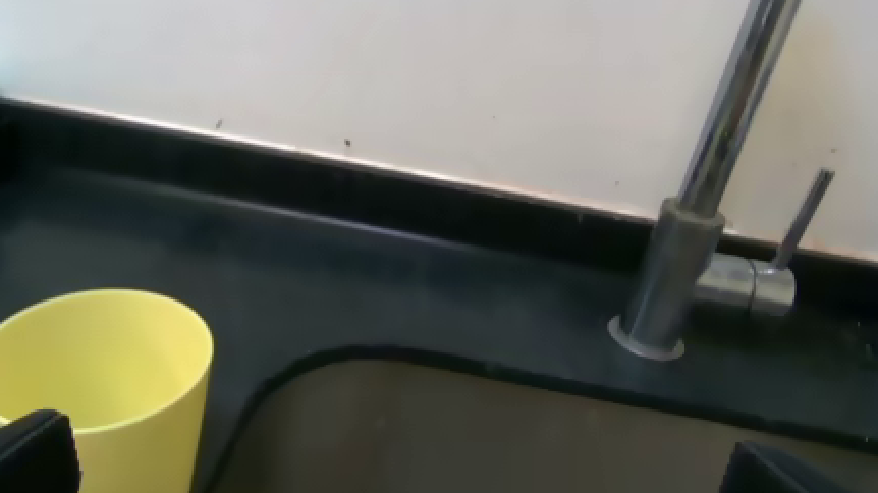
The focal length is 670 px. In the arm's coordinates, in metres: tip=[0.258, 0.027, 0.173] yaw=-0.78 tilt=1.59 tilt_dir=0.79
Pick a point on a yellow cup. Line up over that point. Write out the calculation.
Yellow cup: pixel (98, 396)
Where the gripper would land: below the picture
Offset right in the picture ~ -0.111 m
Offset up in the picture ~ 0.134 m
Picture right, in the arm's axes = (cos(yaw), sin(yaw)) = (cos(-0.78), sin(-0.78)) = (0.711, -0.703)
Picture up, in the arm's axes = (-sin(yaw), cos(yaw)) = (0.703, 0.711)
Move = offset right * picture right + offset up * picture up = -0.111 * (0.711, -0.703) + 0.134 * (0.703, 0.711) = (0.015, 0.173) m
New position = tip + move = (0.258, 0.027) + (0.015, 0.173) = (0.273, 0.200) m
Distance to move = sqrt(0.015**2 + 0.173**2) = 0.174 m
Lined up before moving (within 0.02 m)? 0.174 >= 0.02, so no
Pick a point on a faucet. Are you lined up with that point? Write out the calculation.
Faucet: pixel (750, 98)
Where the gripper would land: below the picture
Offset right in the picture ~ 0.184 m
Offset up in the picture ~ 0.280 m
Picture right, in the arm's axes = (cos(yaw), sin(yaw)) = (cos(-0.78), sin(-0.78)) = (0.711, -0.703)
Picture up, in the arm's axes = (-sin(yaw), cos(yaw)) = (0.703, 0.711)
Move = offset right * picture right + offset up * picture up = 0.184 * (0.711, -0.703) + 0.280 * (0.703, 0.711) = (0.328, 0.070) m
New position = tip + move = (0.258, 0.027) + (0.328, 0.070) = (0.586, 0.097) m
Distance to move = sqrt(0.328**2 + 0.070**2) = 0.335 m
Lined up (within 0.02 m)? 0.335 >= 0.02, so no
